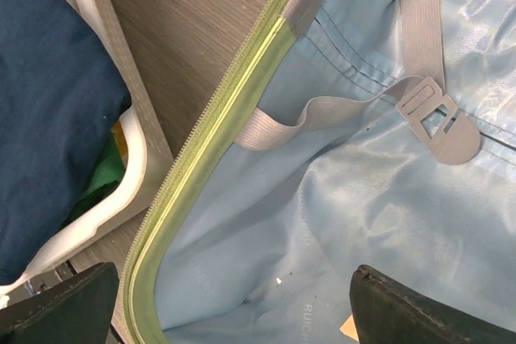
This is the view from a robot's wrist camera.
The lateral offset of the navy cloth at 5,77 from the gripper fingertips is sixteen centimetres left.
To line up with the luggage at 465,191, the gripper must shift right.
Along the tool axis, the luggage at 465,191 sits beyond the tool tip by ten centimetres.
